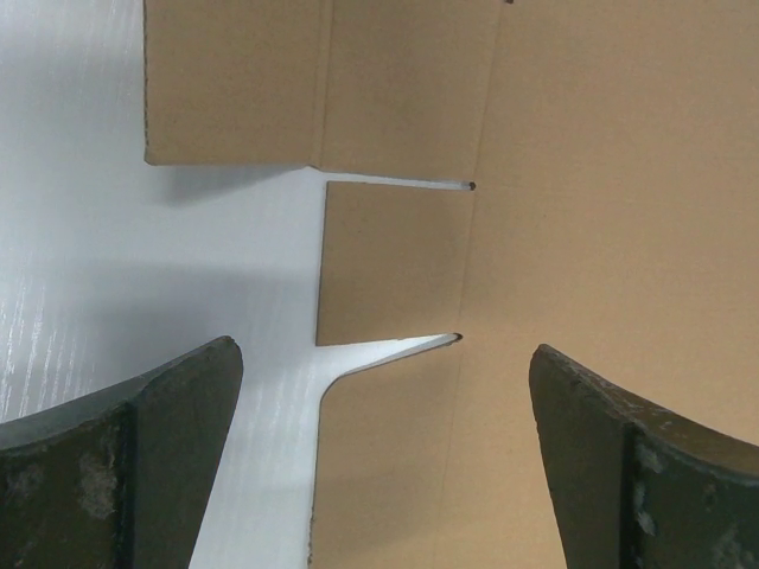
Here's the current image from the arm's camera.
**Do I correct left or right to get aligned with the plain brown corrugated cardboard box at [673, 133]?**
Right

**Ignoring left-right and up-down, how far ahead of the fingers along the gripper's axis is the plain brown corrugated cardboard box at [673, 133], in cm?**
12.9 cm

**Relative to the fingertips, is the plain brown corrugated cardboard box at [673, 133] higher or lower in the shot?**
Higher

